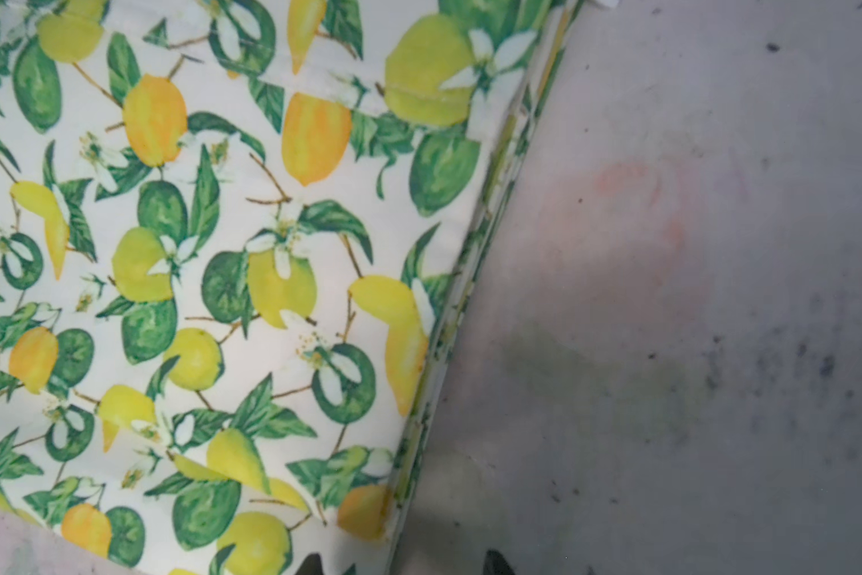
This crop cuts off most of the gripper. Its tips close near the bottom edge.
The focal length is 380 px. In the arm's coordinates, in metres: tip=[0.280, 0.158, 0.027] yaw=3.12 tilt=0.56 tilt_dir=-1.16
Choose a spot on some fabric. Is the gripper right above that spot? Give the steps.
Fabric: at (174, 201)
Where the gripper would land: (408, 539)
Offset right in the image: about -0.071 m
Offset up in the image: about 0.092 m
Image right, in the arm's axes = (cos(yaw), sin(yaw)) = (cos(3.12), sin(3.12)) = (-1.000, 0.022)
Image up, in the arm's axes = (-sin(yaw), cos(yaw)) = (-0.022, -1.000)
Move = offset right * image right + offset up * image up = -0.071 * (-1.000, 0.022) + 0.092 * (-0.022, -1.000) = (0.069, -0.094) m
Target = tip + move = (0.280, 0.158) + (0.069, -0.094) = (0.349, 0.064) m
Length of the move = sqrt(0.069^2 + (-0.094)^2) = 0.117 m
Lined up (within 0.02 m)? 0.117 >= 0.02, so no
